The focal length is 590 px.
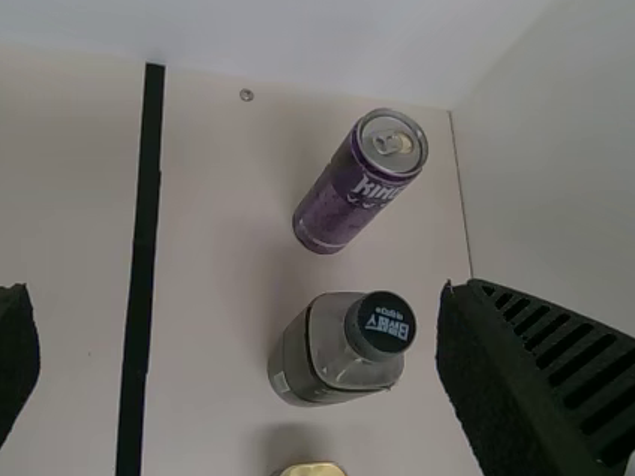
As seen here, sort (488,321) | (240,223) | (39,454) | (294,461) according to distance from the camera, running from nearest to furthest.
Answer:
(488,321) < (39,454) < (294,461) < (240,223)

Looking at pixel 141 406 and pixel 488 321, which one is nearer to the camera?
pixel 488 321

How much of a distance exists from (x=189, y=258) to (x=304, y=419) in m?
0.17

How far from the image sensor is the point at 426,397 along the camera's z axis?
0.52 meters

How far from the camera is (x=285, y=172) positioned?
0.56 metres

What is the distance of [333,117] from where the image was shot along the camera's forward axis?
0.60 metres

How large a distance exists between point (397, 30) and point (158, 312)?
0.33 m

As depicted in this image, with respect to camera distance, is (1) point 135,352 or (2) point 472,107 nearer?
(1) point 135,352

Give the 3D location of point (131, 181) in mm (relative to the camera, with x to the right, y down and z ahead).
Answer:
(-162, -49, 504)

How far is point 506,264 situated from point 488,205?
0.07m

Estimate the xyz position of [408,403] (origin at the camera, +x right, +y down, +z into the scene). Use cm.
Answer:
(7.8, 14.3, 50.9)

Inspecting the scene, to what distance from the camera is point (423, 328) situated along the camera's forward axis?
54.2cm

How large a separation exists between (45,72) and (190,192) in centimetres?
17.1

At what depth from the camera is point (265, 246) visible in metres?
0.52

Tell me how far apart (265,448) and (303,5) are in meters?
0.37

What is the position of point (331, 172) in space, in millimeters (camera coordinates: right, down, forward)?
(10, -49, 448)

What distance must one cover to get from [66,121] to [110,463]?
29.0 centimetres

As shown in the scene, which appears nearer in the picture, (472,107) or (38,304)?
(38,304)

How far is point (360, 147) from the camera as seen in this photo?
16.09 inches

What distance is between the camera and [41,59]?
521 mm

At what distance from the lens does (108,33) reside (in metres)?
0.52

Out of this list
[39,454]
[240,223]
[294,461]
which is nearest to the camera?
[39,454]

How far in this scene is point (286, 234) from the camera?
0.53m
